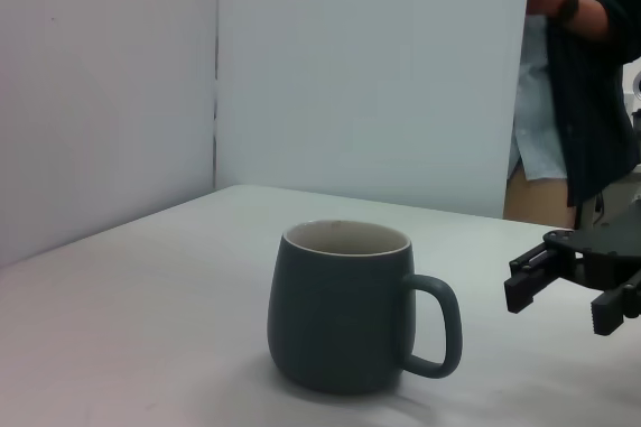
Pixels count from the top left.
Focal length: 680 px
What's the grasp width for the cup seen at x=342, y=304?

11.7cm

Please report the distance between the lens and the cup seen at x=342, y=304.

39.5cm

